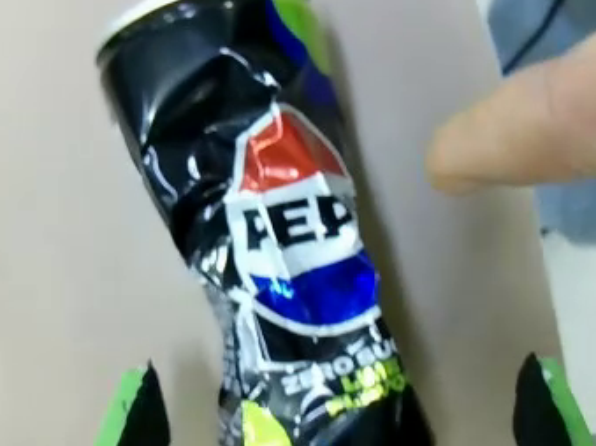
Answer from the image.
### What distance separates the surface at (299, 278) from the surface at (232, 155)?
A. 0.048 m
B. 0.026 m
B. 0.026 m

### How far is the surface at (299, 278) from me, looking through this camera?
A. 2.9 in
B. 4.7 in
B. 4.7 in

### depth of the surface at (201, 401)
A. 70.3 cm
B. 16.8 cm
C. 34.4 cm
B. 16.8 cm

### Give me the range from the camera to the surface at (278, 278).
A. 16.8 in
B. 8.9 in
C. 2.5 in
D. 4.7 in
D. 4.7 in

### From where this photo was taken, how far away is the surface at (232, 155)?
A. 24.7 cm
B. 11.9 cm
B. 11.9 cm

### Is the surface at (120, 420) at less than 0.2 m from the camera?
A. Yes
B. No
A. Yes

